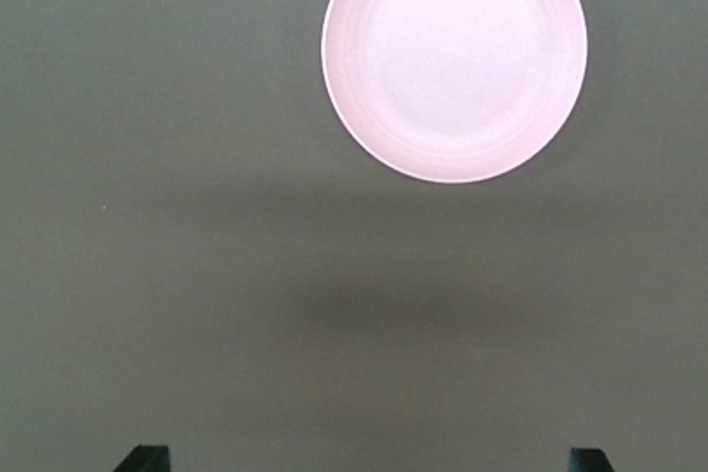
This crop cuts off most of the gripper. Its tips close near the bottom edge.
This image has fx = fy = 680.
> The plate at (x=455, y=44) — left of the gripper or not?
no
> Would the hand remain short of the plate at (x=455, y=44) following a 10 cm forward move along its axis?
yes
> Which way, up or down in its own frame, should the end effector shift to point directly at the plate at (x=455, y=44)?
up
